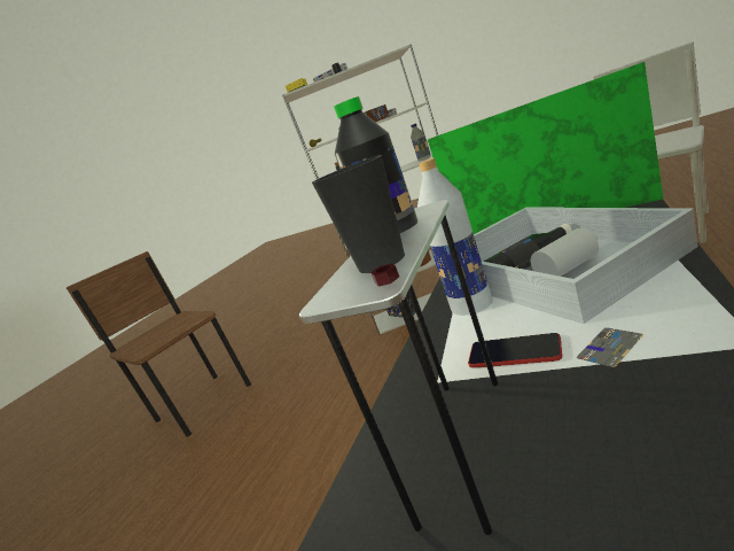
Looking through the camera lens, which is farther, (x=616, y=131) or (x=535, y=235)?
(x=616, y=131)

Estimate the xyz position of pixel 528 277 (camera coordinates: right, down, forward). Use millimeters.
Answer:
(288, 3, 734)

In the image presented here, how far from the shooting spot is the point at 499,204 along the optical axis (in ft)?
4.011

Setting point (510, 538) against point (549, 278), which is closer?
point (510, 538)

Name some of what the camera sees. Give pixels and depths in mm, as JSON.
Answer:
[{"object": "nut", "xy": [387, 276], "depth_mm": 325}, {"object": "mug", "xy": [565, 253], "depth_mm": 791}, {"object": "card", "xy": [609, 347], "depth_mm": 590}, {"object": "bottle", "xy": [462, 241], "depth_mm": 777}]

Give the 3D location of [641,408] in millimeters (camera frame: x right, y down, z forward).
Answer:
(320, 154, 478)

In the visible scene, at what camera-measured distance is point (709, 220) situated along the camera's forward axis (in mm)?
2085

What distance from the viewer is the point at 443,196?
2.472ft

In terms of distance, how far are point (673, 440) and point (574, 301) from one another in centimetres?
26.6

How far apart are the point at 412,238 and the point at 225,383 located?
88.43 inches

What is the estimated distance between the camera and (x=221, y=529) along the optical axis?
1.366 m

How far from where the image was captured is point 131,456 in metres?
2.019

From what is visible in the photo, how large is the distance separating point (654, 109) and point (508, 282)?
198.1 cm

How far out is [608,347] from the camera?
0.591m

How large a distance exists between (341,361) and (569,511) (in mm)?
270

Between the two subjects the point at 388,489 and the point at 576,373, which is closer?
the point at 388,489

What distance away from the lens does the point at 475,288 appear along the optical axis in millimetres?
807

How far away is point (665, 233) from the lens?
2.327 ft
